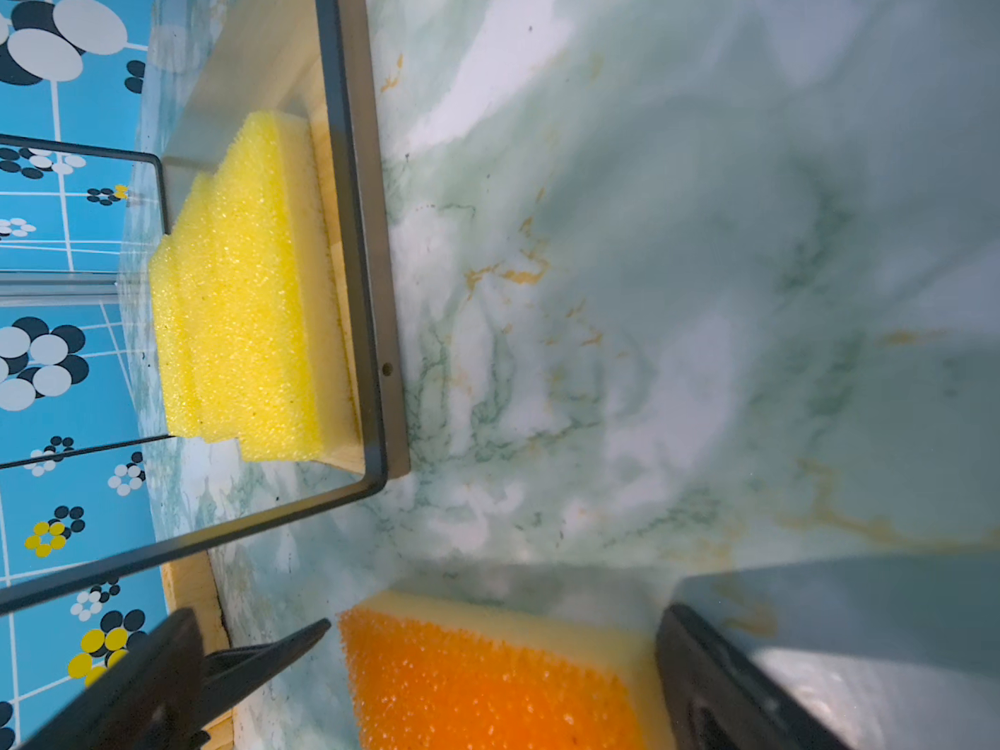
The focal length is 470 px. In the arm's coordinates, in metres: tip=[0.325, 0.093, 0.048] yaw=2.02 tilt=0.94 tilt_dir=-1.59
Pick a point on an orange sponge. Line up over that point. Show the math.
Orange sponge: at (503, 704)
Spot straight below the gripper: (550, 563)
Error right in the picture ≈ 0.001 m
Error up in the picture ≈ -0.026 m
Picture right, in the arm's axes = (cos(yaw), sin(yaw)) = (cos(2.02), sin(2.02)) = (-0.434, 0.901)
Picture up, in the arm's axes = (-sin(yaw), cos(yaw)) = (-0.901, -0.434)
Move = error right · picture right + error up · picture up = 0.001 · (-0.434, 0.901) + (-0.026) · (-0.901, -0.434) = (0.023, 0.012) m
New position = tip + move = (0.325, 0.093) + (0.023, 0.012) = (0.348, 0.105) m
Length of the move = √(0.023² + 0.012²) = 0.026 m
Lined up to begin with (within 0.02 m)? 0.026 ≥ 0.02, so no
